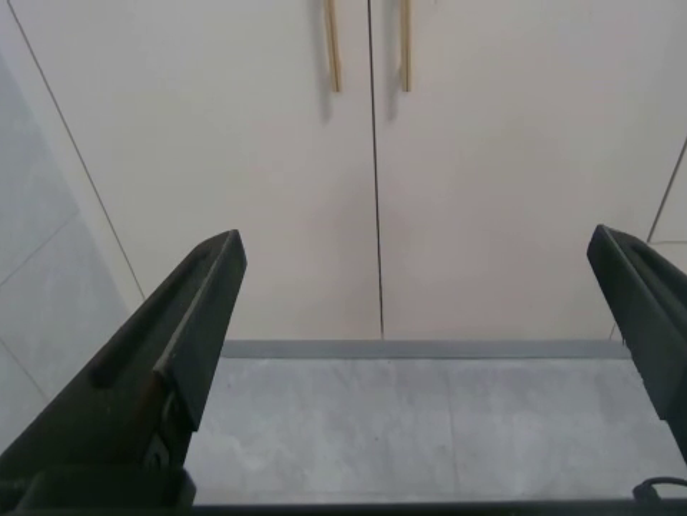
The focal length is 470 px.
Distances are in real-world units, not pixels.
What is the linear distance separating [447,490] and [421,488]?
4.3cm

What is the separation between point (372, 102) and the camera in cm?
58.8

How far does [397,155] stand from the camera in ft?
2.06

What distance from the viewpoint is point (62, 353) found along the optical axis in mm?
679

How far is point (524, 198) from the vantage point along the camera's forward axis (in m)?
0.65

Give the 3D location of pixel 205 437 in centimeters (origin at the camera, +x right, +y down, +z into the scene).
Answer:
(-25.1, 32.9, 86.7)

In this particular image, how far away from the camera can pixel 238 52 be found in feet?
1.84

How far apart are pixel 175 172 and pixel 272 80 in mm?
197

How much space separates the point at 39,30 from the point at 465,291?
0.68 meters

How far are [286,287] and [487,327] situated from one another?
1.201 ft

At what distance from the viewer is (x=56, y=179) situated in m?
0.67

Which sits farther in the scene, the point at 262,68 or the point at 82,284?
the point at 82,284

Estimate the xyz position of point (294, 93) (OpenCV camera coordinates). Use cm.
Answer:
(-6.0, -20.4, 58.6)

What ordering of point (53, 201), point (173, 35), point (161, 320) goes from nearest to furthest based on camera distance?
point (161, 320) < point (173, 35) < point (53, 201)

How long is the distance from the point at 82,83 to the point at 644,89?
2.286ft

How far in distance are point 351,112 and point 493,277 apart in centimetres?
35.6

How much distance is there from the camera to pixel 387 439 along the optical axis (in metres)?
0.83

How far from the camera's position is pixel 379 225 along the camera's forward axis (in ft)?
2.31

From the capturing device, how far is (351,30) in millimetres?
536

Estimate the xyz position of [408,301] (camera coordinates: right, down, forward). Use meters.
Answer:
(0.114, 0.076, 0.800)

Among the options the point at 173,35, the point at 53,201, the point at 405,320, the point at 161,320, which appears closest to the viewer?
the point at 161,320

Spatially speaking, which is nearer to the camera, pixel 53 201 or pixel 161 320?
pixel 161 320

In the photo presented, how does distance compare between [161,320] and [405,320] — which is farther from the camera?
[405,320]
